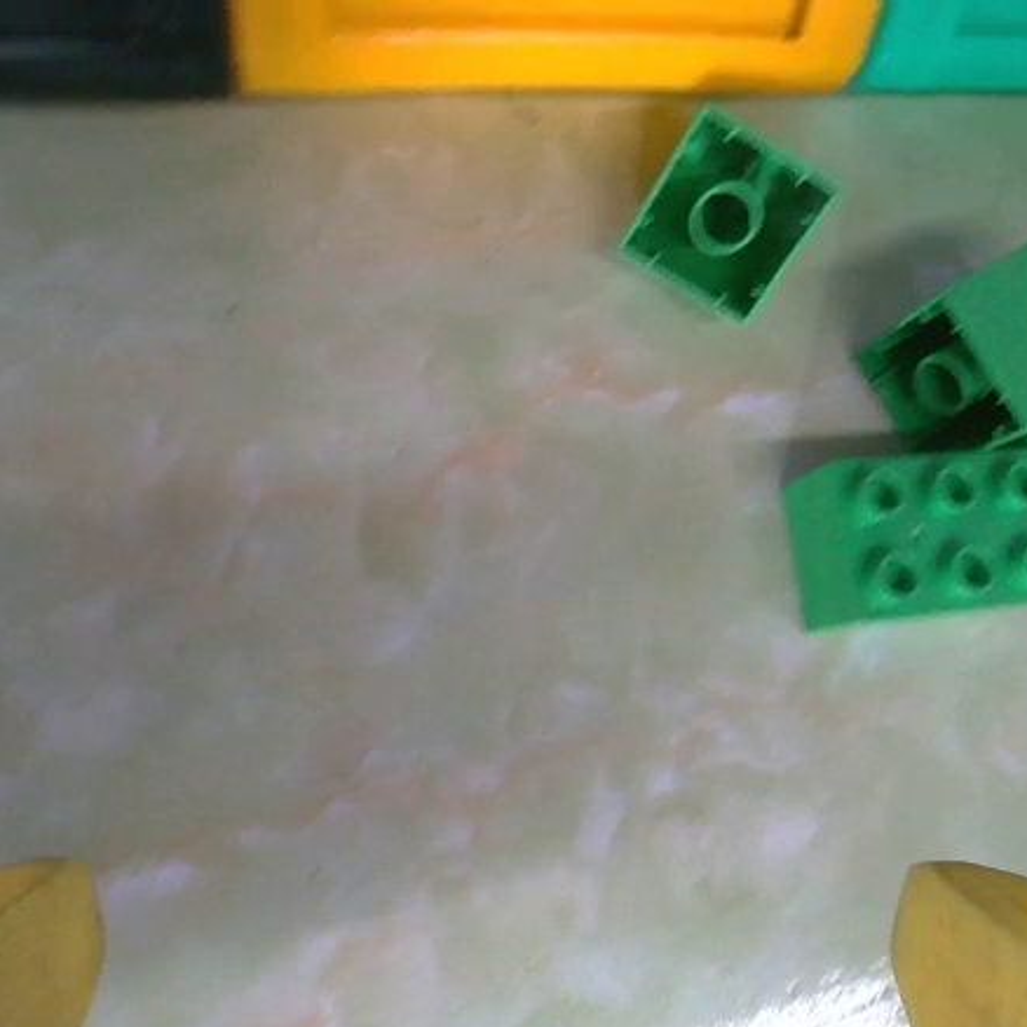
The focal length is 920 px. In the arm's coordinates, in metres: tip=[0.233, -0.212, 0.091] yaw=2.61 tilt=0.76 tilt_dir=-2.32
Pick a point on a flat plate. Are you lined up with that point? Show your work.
Flat plate: at (932, 535)
Spot straight below the gripper: (411, 818)
Gap right in the image ≈ 0.096 m
Gap up in the image ≈ 0.054 m
Image right, in the arm's axes = (cos(yaw), sin(yaw)) = (cos(2.61), sin(2.61)) = (-0.862, 0.507)
Image up, in the arm's axes = (-sin(yaw), cos(yaw)) = (-0.507, -0.862)
Move = gap right × image right + gap up × image up = 0.096 × (-0.862, 0.507) + 0.054 × (-0.507, -0.862) = (-0.110, 0.002) m
Target = tip + move = (0.233, -0.212) + (-0.110, 0.002) = (0.123, -0.210) m
Distance to move = √((-0.110)² + 0.002²) = 0.110 m
Lined up (within 0.02 m)? 0.110 ≥ 0.02, so no
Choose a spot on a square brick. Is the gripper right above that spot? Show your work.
Square brick: at (728, 209)
Spot straight below the gripper: (411, 818)
Gap right in the image ≈ 0.057 m
Gap up in the image ≈ 0.120 m
Image right, in the arm's axes = (cos(yaw), sin(yaw)) = (cos(2.61), sin(2.61)) = (-0.862, 0.507)
Image up, in the arm's axes = (-sin(yaw), cos(yaw)) = (-0.507, -0.862)
Move = gap right × image right + gap up × image up = 0.057 × (-0.862, 0.507) + 0.120 × (-0.507, -0.862) = (-0.110, -0.075) m
Target = tip + move = (0.233, -0.212) + (-0.110, -0.075) = (0.123, -0.287) m
Distance to move = √((-0.110)² + (-0.075)²) = 0.133 m
Lined up (within 0.02 m)? 0.133 ≥ 0.02, so no
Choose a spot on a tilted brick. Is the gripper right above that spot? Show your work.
Tilted brick: at (1011, 336)
Spot straight below the gripper: (411, 818)
Gap right in the image ≈ 0.109 m
Gap up in the image ≈ 0.091 m
Image right, in the arm's axes = (cos(yaw), sin(yaw)) = (cos(2.61), sin(2.61)) = (-0.862, 0.507)
Image up, in the arm's axes = (-sin(yaw), cos(yaw)) = (-0.507, -0.862)
Move = gap right × image right + gap up × image up = 0.109 × (-0.862, 0.507) + 0.091 × (-0.507, -0.862) = (-0.140, -0.023) m
Target = tip + move = (0.233, -0.212) + (-0.140, -0.023) = (0.093, -0.235) m
Distance to move = √((-0.140)² + (-0.023)²) = 0.142 m
Lined up (within 0.02 m)? 0.142 ≥ 0.02, so no
